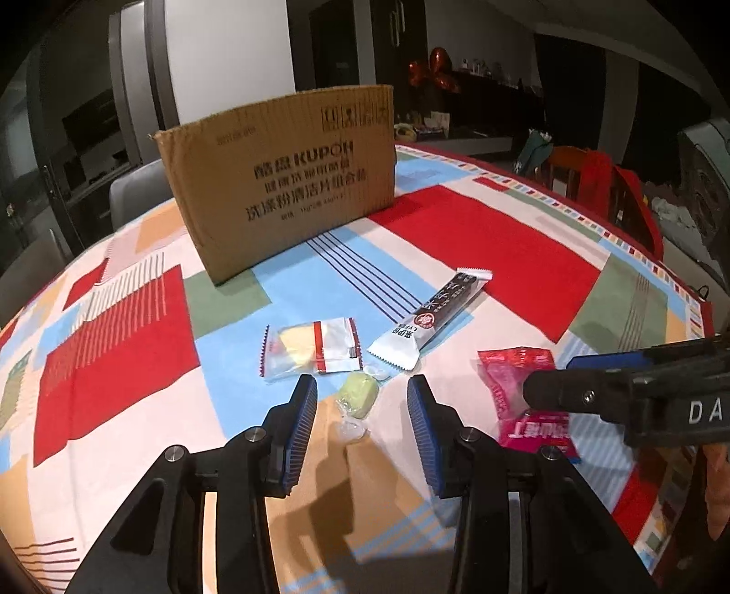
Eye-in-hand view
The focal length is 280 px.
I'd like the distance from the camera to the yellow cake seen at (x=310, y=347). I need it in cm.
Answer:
17.6 centimetres
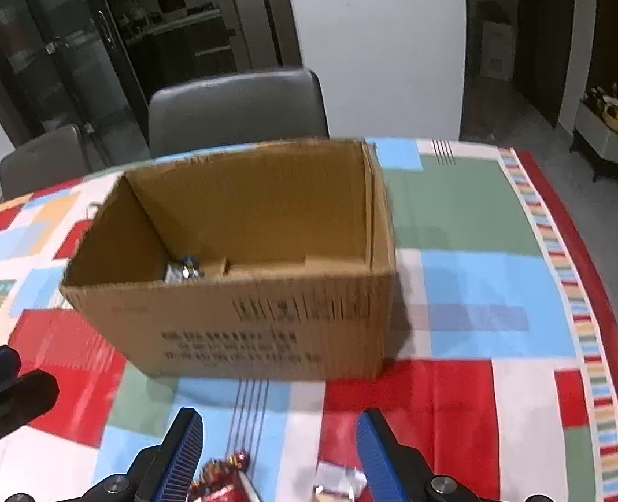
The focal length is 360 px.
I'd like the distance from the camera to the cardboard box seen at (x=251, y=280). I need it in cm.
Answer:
19.2 centimetres
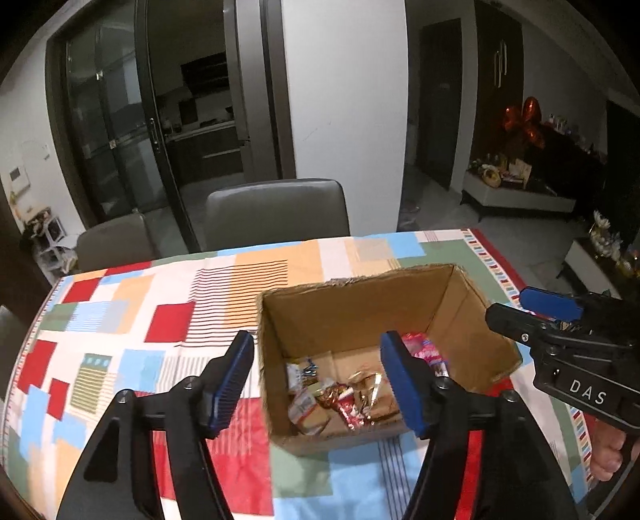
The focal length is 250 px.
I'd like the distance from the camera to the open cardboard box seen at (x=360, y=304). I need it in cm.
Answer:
27.6 centimetres
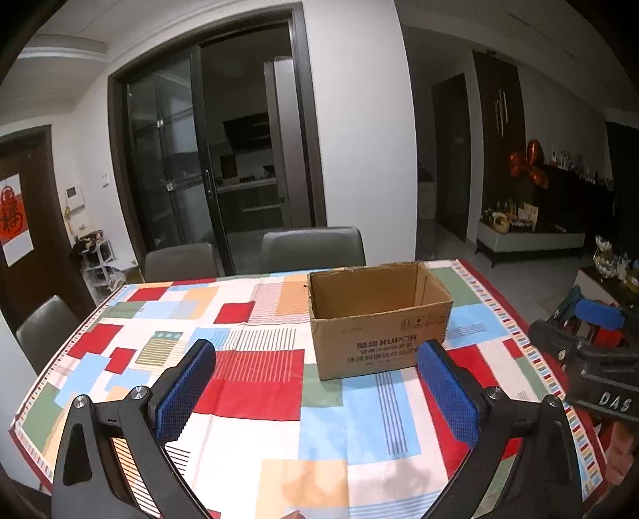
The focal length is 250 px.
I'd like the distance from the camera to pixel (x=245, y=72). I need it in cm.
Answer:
252.9 centimetres
